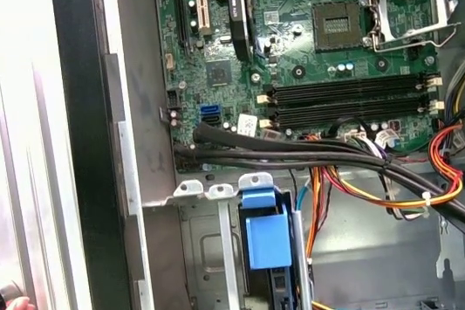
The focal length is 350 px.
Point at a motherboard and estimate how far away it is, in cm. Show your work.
Location: (265, 61)
Endpoints: (164, 68), (437, 68)
Size in the image = 437 - 164 = 273 px
Actual size: about 24.6 cm
Depth = focal length * actual size / size in the image = 350 * 24.6 / 273 = 31.5 cm
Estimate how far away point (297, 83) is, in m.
0.31
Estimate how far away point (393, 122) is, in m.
0.31
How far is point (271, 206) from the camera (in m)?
0.17
